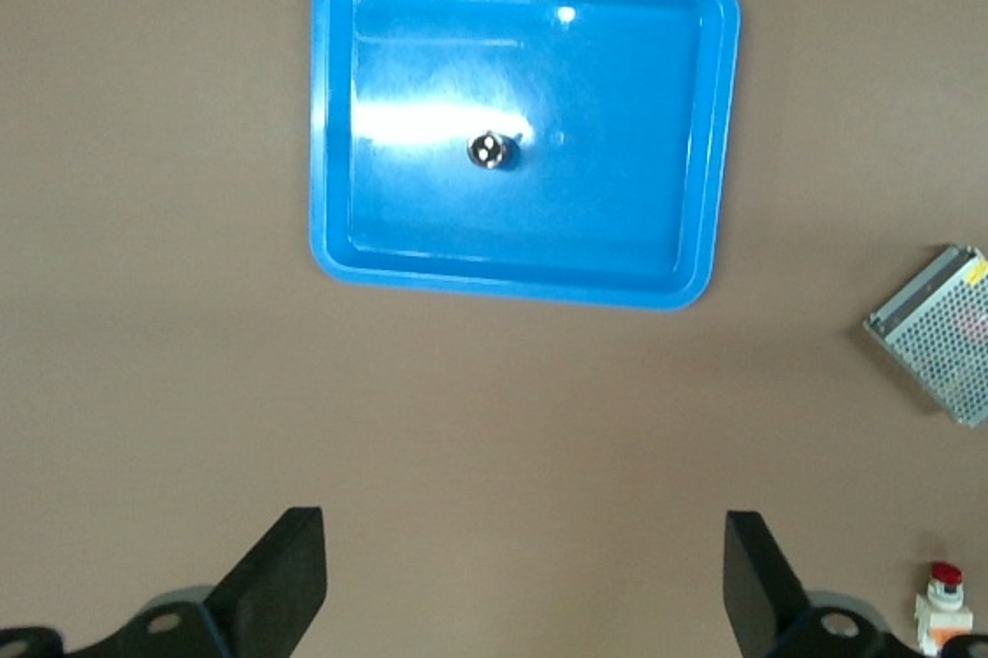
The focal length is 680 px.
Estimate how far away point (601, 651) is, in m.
0.65
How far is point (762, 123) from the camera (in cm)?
55.8
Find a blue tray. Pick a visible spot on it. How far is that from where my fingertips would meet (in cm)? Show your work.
Where the fingertips would meet: pixel (524, 549), depth ≈ 16.4 cm
Blue tray: pixel (587, 72), depth ≈ 55.7 cm
Forward = object depth - fingertip depth = 55.7 - 16.4 = 39.3 cm
Right of the fingertips ≈ 2.7 cm
Down from the fingertips ≈ -24.2 cm
Straight-line distance = √(forward² + right² + down²) = √(39.3² + 2.7² + (-24.2)²) = 46.2 cm
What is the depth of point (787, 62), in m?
0.55
